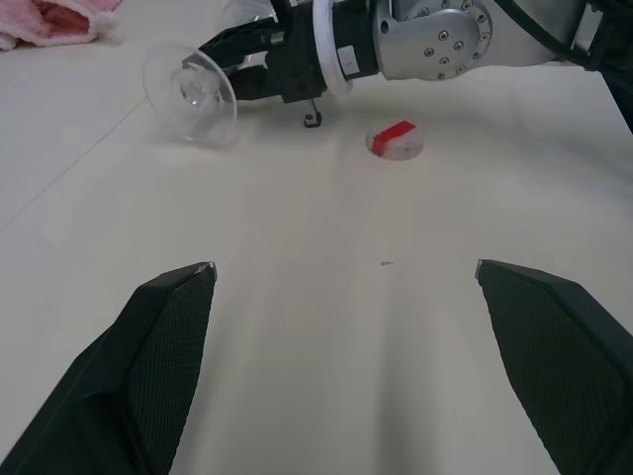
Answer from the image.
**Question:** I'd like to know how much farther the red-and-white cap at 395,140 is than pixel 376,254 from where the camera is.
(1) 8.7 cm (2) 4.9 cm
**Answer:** 2

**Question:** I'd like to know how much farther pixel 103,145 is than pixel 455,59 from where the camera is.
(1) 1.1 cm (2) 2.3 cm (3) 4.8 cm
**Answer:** 3

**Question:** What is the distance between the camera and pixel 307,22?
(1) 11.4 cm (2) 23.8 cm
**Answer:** 2

